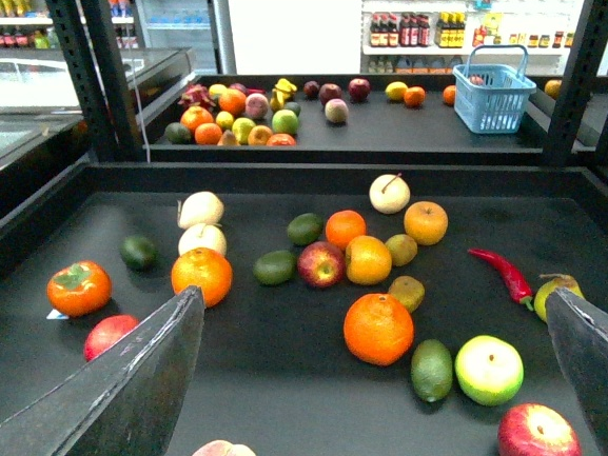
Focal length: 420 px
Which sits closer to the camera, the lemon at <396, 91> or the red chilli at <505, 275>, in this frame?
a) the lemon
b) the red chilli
b)

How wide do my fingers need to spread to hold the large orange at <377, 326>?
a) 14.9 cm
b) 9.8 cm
b)

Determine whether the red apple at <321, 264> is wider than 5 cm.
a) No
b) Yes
b)

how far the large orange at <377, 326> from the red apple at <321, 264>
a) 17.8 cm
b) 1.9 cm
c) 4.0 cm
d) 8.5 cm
a)

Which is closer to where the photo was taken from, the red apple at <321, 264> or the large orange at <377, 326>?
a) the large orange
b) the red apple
a)

